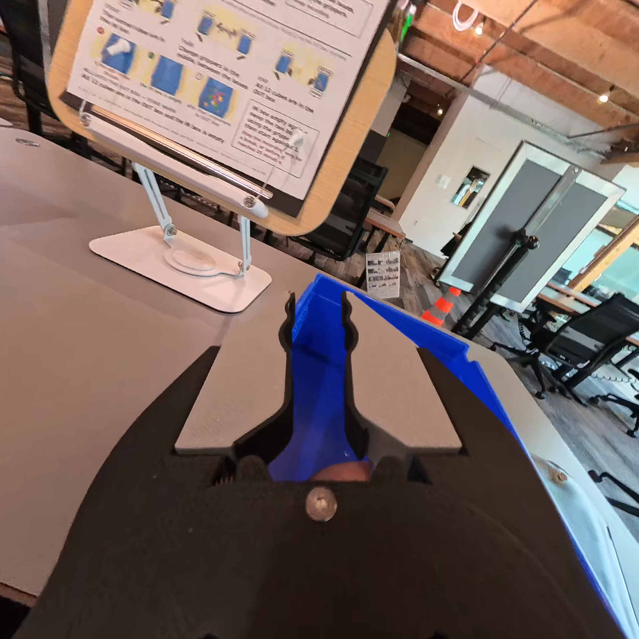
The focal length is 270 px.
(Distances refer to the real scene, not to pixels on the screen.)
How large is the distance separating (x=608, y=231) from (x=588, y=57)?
2.930 metres

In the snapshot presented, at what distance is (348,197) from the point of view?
5.788 ft

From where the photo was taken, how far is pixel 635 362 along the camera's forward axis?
3975 millimetres

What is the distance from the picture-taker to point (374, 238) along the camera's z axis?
16.377ft

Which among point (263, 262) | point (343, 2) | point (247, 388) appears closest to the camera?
point (247, 388)

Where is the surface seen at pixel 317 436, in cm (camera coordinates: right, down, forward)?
(-0.2, 11.5, 26.3)

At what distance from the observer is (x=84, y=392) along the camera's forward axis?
21.3 cm

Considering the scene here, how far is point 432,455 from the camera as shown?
0.203 ft

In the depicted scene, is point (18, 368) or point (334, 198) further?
point (334, 198)

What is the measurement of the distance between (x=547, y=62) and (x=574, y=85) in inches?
23.22

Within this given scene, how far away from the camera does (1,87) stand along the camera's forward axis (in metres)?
3.394

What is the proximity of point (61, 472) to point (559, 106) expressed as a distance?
7.534 meters

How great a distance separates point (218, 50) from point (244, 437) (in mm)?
388

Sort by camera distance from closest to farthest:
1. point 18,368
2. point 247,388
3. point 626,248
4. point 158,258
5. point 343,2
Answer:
1. point 247,388
2. point 18,368
3. point 343,2
4. point 158,258
5. point 626,248

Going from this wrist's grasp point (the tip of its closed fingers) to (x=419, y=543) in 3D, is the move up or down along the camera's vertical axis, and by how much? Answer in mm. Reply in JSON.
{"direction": "down", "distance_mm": 52}

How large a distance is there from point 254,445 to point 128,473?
0.087 ft

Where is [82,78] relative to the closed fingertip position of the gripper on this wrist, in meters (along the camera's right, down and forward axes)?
(-0.255, -0.245, 0.136)

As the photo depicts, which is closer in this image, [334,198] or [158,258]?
[334,198]

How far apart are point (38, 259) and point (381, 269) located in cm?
224.9

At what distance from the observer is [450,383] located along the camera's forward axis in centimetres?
8.0

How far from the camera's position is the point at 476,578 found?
0.041 meters

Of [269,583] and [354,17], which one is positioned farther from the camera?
[354,17]

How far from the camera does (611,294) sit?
470.7 cm

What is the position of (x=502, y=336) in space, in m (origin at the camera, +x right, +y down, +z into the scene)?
(2.306, 0.221, 3.386)

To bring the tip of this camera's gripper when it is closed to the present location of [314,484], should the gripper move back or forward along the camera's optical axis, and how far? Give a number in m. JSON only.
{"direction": "back", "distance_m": 0.100}

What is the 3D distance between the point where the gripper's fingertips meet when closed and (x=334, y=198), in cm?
19.1

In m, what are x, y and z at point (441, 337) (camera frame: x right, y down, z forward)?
(0.153, 0.022, 0.336)
